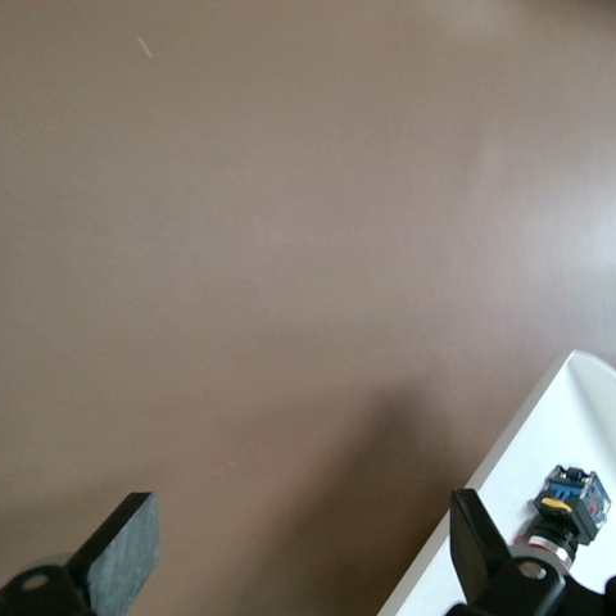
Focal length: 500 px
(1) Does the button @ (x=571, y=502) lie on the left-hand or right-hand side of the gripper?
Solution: Right
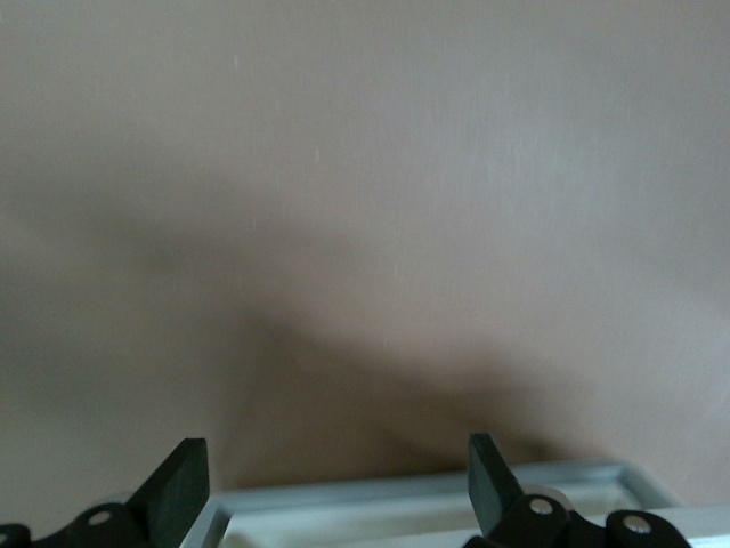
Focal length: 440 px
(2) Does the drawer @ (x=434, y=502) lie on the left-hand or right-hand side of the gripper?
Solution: Right
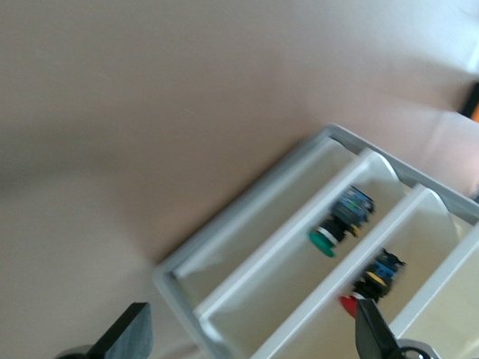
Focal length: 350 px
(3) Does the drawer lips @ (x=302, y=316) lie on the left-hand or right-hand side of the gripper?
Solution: Right
